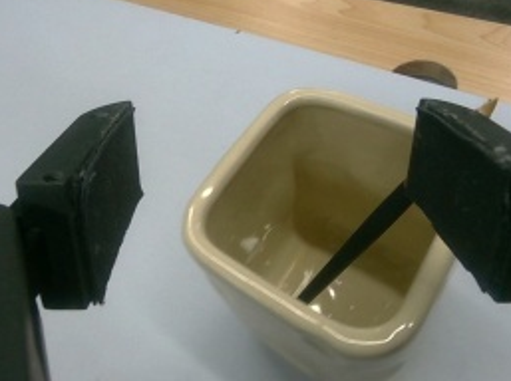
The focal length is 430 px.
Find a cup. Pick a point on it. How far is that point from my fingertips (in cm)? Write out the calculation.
Where the fingertips would meet: at (277, 175), depth ≈ 11.2 cm
Cup: at (321, 322), depth ≈ 11.7 cm
Ahead = object depth - fingertip depth = 11.7 - 11.2 = 0.5 cm
Right of the fingertips ≈ 1.2 cm
Down from the fingertips ≈ 4.0 cm
Total distance = √(ahead² + right² + down²) = √(0.5² + 1.2² + 4.0²) = 4.2 cm
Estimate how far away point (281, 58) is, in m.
0.342
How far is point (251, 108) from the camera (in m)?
0.316
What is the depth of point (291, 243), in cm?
23.7
